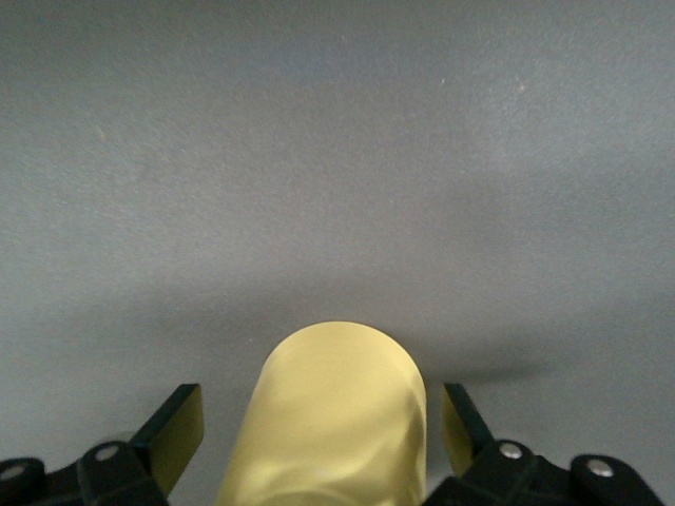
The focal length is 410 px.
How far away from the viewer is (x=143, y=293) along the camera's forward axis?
0.591 feet

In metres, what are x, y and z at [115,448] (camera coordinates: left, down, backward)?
(0.061, 0.052, -0.109)

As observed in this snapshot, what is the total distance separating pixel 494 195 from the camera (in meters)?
0.17

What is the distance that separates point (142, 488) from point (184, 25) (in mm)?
164

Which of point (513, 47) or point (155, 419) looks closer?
point (155, 419)

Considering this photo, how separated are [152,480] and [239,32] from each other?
158 mm

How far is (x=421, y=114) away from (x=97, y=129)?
0.445 feet

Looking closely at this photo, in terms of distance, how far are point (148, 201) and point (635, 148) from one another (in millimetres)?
202

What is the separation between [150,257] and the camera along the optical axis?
17.8 centimetres

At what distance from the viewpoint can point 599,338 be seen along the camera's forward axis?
172mm

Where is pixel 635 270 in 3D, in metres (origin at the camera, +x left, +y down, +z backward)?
(-0.123, 0.007, -0.168)

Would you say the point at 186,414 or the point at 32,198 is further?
the point at 32,198

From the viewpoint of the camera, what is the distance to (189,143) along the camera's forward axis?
17.0 cm

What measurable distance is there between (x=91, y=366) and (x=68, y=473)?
3.56 inches

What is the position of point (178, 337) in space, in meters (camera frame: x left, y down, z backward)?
(0.072, 0.037, -0.182)

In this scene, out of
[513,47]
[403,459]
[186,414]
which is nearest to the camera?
[403,459]

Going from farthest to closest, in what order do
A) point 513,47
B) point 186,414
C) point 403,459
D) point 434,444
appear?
point 434,444
point 513,47
point 186,414
point 403,459

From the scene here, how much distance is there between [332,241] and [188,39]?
101mm

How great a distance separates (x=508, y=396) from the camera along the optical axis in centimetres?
17.8

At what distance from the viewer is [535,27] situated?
0.516ft

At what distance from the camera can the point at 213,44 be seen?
0.16 meters

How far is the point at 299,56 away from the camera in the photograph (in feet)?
0.54
